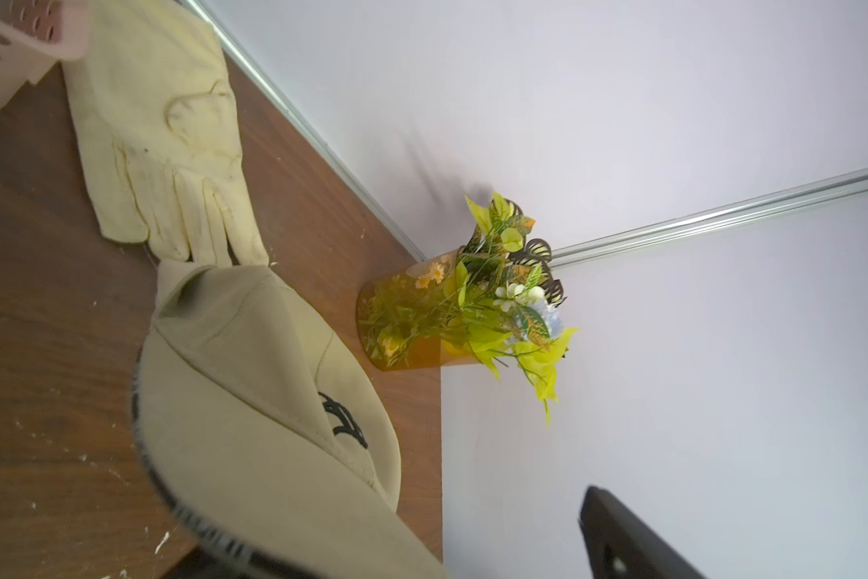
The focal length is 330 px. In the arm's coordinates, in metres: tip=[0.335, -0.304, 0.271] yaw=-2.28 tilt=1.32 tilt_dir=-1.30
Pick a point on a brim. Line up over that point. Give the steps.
Brim: pixel (279, 510)
Where the gripper would land: (31, 495)
Error right in the picture ≈ -0.040 m, after correcting for the viewing angle (in raw pixels, the point is right of the landing spot)
Error up in the picture ≈ -0.001 m
Picture right, in the arm's axes = (cos(yaw), sin(yaw)) = (cos(-2.28), sin(-2.28)) = (-0.651, -0.759)
Picture up, in the arm's axes = (-sin(yaw), cos(yaw)) = (0.759, -0.651)
Move = error right · picture right + error up · picture up = -0.040 · (-0.651, -0.759) + (-0.001) · (0.759, -0.651) = (0.025, 0.031) m
New position = tip + move = (0.335, -0.304) + (0.025, 0.031) = (0.360, -0.273) m
Length of the move = √(0.025² + 0.031²) = 0.040 m
Already lined up (within 0.02 m)? 0.040 ≥ 0.02, so no
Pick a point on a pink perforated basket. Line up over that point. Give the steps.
Pink perforated basket: pixel (48, 21)
Where the gripper would land: (31, 495)
Error right in the picture ≈ -0.097 m, after correcting for the viewing angle (in raw pixels, the point is right of the landing spot)
Error up in the picture ≈ 0.205 m
Picture right, in the arm's axes = (cos(yaw), sin(yaw)) = (cos(-2.28), sin(-2.28)) = (-0.651, -0.759)
Picture up, in the arm's axes = (-sin(yaw), cos(yaw)) = (0.759, -0.651)
Move = error right · picture right + error up · picture up = -0.097 · (-0.651, -0.759) + 0.205 · (0.759, -0.651) = (0.219, -0.060) m
New position = tip + move = (0.335, -0.304) + (0.219, -0.060) = (0.554, -0.364) m
Length of the move = √(0.219² + (-0.060)²) = 0.227 m
Already lined up (within 0.02 m)? 0.227 ≥ 0.02, so no
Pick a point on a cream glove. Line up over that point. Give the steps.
Cream glove: pixel (152, 100)
Where the gripper would land: (31, 495)
Error right in the picture ≈ -0.036 m, after correcting for the viewing angle (in raw pixels, the point is right of the landing spot)
Error up in the picture ≈ 0.275 m
Picture right, in the arm's axes = (cos(yaw), sin(yaw)) = (cos(-2.28), sin(-2.28)) = (-0.651, -0.759)
Picture up, in the arm's axes = (-sin(yaw), cos(yaw)) = (0.759, -0.651)
Move = error right · picture right + error up · picture up = -0.036 · (-0.651, -0.759) + 0.275 · (0.759, -0.651) = (0.232, -0.152) m
New position = tip + move = (0.335, -0.304) + (0.232, -0.152) = (0.567, -0.456) m
Length of the move = √(0.232² + (-0.152)²) = 0.277 m
Already lined up (within 0.02 m)? 0.277 ≥ 0.02, so no
